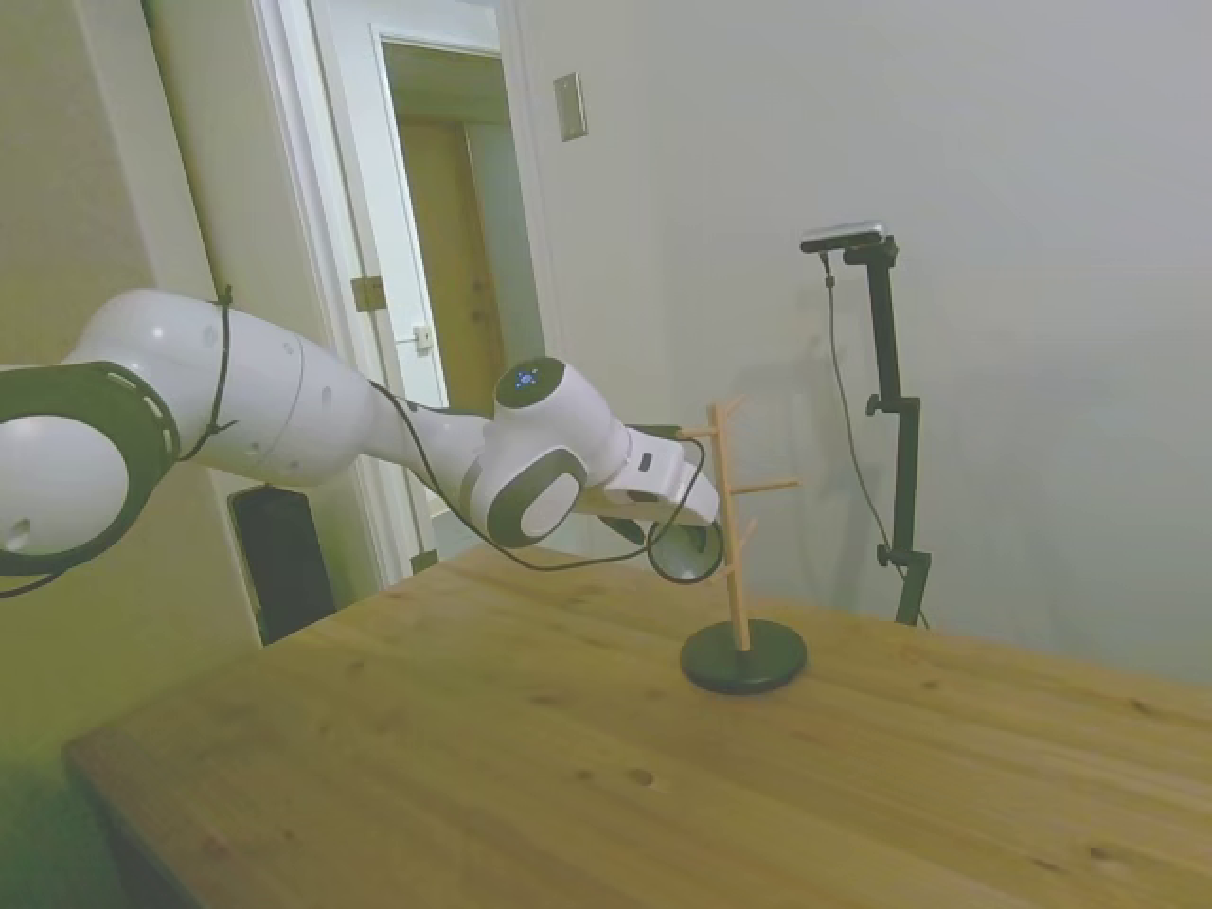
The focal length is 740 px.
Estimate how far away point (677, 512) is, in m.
0.80
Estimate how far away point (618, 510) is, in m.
0.85
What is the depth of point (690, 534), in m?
0.86
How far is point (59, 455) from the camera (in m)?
0.35
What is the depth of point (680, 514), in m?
0.80
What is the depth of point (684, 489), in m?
0.76
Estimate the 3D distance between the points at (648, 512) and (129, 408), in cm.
53.5
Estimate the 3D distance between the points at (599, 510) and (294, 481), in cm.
40.5
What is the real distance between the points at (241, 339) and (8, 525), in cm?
17.3
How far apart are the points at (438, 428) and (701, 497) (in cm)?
27.9
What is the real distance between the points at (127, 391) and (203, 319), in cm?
7.8
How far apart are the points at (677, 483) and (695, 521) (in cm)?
7.2
